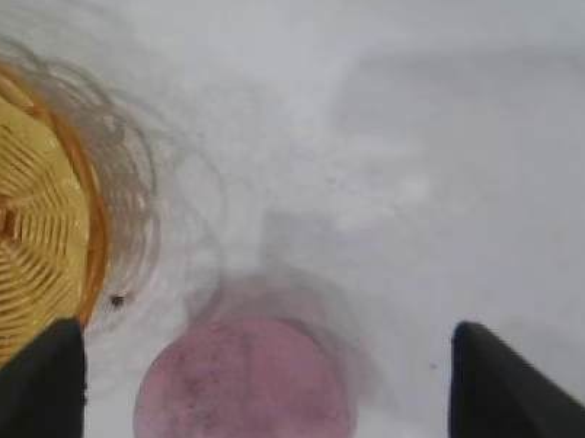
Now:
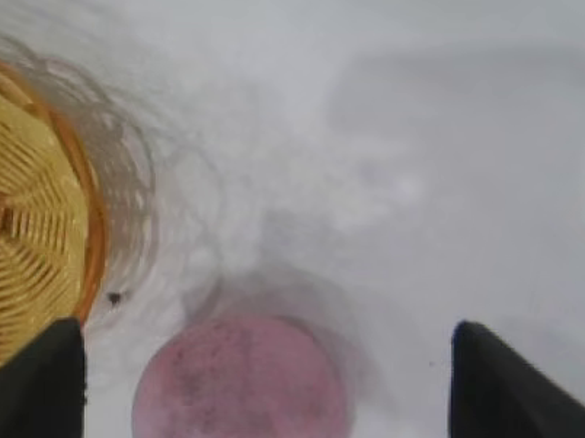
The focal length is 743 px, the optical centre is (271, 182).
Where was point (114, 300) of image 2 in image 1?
[116, 303]
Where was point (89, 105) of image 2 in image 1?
[91, 107]
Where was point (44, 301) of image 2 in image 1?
[46, 304]
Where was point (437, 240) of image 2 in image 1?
[439, 242]
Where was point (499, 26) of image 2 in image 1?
[501, 27]
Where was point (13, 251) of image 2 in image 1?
[15, 253]
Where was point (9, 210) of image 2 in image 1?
[11, 212]
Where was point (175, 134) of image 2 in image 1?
[176, 136]
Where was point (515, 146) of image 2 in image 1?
[518, 147]
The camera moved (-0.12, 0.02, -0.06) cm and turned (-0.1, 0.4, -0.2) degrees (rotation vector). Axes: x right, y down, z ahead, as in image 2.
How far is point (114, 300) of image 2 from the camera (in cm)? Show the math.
Match in image 1: (116, 303)
Lens distortion: small
Corrected for the turn = (116, 303) rotated by (0.1, -0.4, 0.2) degrees = (110, 301)
Parallax in x = 110 - 114 = -4 px, too small to triangulate
Depth by eye ≈ 25.6 cm
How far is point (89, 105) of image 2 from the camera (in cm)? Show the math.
Match in image 1: (91, 107)
Lens distortion: small
Corrected for the turn = (91, 107) rotated by (0.1, -0.4, 0.2) degrees = (86, 105)
Parallax in x = 86 - 89 = -3 px, too small to triangulate
Depth by eye ≈ 25.8 cm
